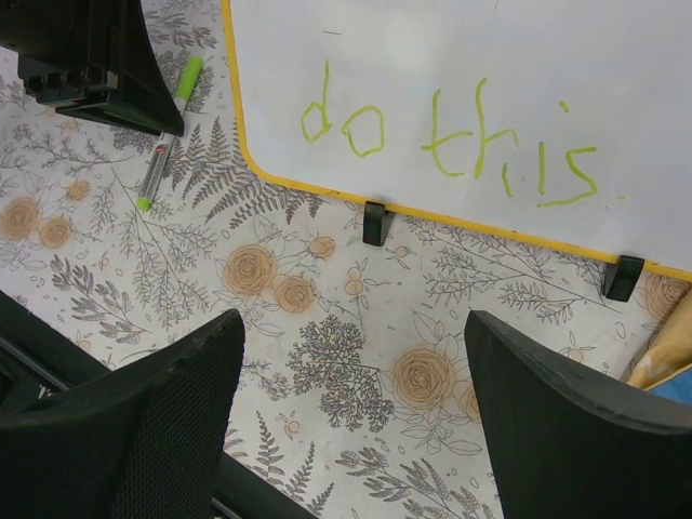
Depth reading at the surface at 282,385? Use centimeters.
31.7
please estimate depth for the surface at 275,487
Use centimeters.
29.9
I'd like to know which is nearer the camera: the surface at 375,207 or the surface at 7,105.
surface at 375,207
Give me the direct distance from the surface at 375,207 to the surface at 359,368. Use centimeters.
10.7
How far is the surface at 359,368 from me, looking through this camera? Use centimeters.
31.2
